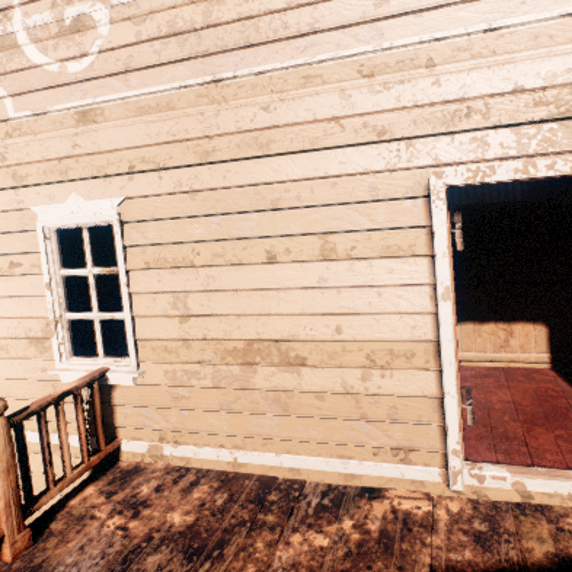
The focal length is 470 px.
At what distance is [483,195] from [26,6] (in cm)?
1302

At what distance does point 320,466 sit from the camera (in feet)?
13.1

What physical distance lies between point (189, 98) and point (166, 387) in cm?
256

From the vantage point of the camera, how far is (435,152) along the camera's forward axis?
126 inches

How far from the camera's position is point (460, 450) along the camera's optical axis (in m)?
3.48

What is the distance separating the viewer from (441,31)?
303cm

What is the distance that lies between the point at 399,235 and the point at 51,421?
154 inches

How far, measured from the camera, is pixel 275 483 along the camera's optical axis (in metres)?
4.07

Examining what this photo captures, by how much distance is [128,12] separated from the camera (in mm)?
3734

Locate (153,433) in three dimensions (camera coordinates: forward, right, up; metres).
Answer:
(4.51, -1.23, -1.34)

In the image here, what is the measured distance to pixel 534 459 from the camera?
382cm

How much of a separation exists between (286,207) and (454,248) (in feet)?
9.24

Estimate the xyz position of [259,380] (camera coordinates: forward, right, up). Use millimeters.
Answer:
(4026, -216, -774)

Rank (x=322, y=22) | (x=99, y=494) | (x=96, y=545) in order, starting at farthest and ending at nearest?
(x=99, y=494), (x=96, y=545), (x=322, y=22)

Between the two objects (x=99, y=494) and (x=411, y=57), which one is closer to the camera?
(x=411, y=57)

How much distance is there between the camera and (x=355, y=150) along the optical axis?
3.39 metres

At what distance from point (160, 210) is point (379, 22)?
7.55 ft

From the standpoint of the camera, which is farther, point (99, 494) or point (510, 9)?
point (99, 494)

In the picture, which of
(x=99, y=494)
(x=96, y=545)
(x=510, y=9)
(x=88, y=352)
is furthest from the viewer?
(x=88, y=352)

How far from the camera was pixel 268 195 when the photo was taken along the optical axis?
3.67 meters

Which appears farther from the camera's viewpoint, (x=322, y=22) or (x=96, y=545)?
(x=96, y=545)

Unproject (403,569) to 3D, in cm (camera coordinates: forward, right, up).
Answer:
(304, 73, -172)

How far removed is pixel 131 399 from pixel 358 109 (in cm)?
329
